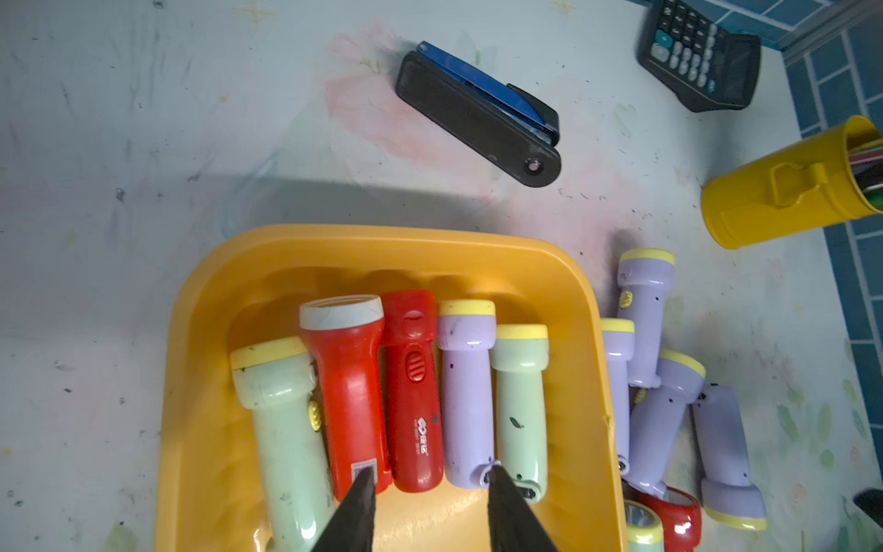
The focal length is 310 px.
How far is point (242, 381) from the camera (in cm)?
17.2
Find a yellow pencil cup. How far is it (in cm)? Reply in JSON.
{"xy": [792, 192], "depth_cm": 31.0}
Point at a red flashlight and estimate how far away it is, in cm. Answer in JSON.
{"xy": [409, 307], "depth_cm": 20.1}
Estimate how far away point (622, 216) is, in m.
0.342
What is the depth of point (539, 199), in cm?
30.7
